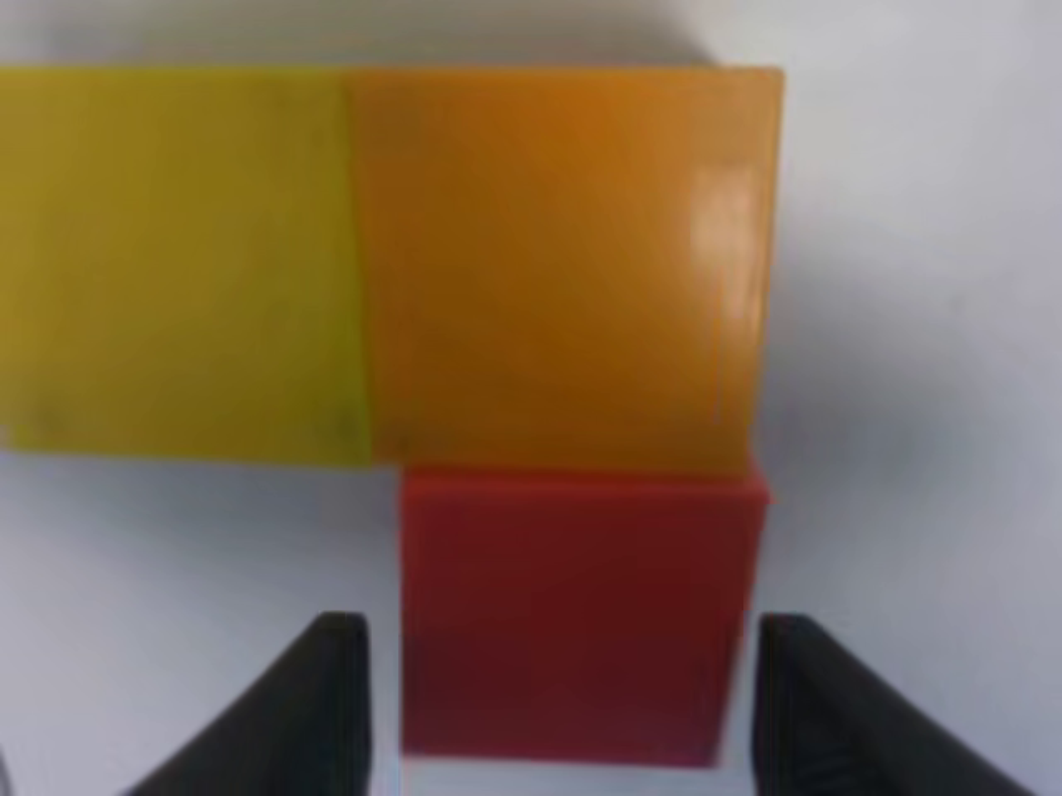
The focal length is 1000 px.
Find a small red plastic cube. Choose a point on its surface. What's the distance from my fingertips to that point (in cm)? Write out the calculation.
Where the fingertips would meet: at (567, 649), depth ≈ 12.4 cm
Small red plastic cube: at (578, 617), depth ≈ 12.0 cm
Ahead = object depth − fingertip depth = 12.0 − 12.4 = -0.4 cm
Right of the fingertips ≈ 0.1 cm
Down from the fingertips ≈ -0.5 cm
Total distance = √(ahead² + right² + down²) = √((-0.4)² + 0.1² + (-0.5)²) = 0.6 cm
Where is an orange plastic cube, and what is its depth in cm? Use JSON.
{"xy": [565, 266], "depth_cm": 10.8}
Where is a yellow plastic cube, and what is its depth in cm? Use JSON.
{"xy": [175, 257], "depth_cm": 11.1}
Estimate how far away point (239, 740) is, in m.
0.095
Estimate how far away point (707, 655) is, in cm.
12.2
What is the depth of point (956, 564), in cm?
16.2
